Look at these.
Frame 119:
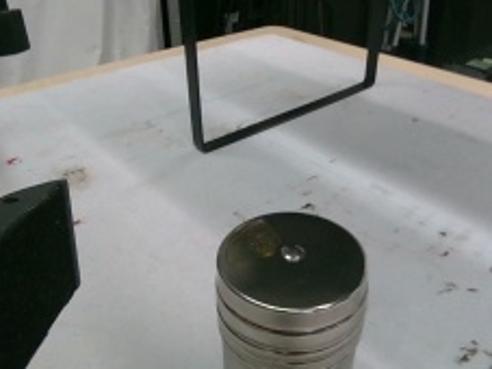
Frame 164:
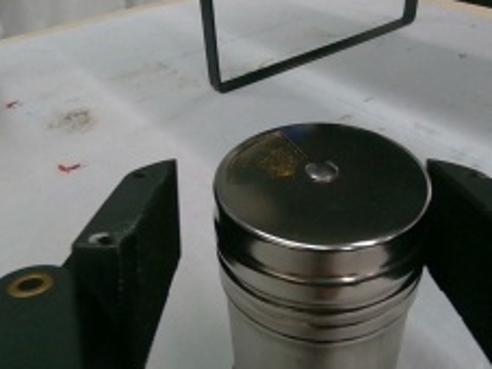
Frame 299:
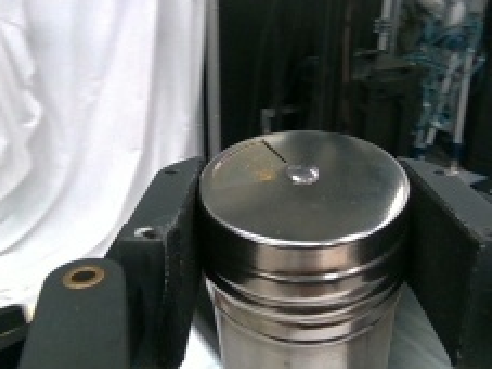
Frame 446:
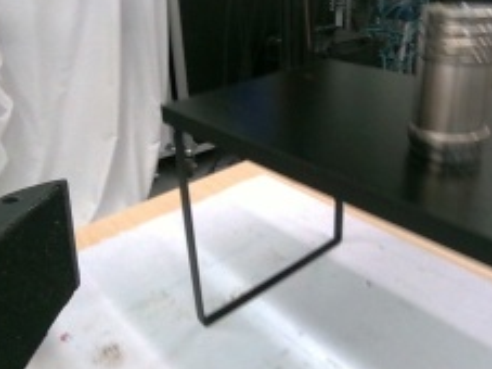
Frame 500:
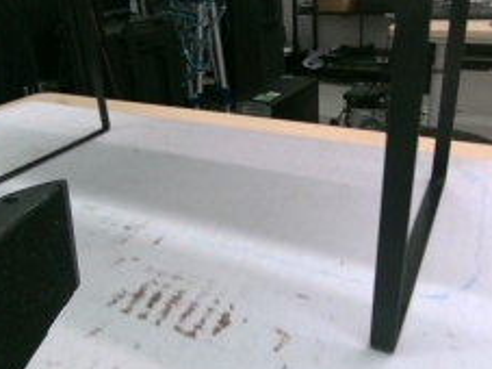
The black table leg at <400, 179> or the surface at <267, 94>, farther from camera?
the surface at <267, 94>

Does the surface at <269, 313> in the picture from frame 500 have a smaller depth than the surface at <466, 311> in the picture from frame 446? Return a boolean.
true

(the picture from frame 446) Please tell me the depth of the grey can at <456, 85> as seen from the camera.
~23.2 centimeters

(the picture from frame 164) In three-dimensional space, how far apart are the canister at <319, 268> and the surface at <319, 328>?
~1.3 centimeters

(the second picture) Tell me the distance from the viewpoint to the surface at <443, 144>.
~23.8 centimeters

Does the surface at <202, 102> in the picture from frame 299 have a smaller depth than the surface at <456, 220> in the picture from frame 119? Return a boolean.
false

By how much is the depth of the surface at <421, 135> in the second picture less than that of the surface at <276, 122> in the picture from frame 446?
7.4 centimeters

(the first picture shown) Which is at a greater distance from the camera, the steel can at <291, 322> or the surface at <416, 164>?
the surface at <416, 164>

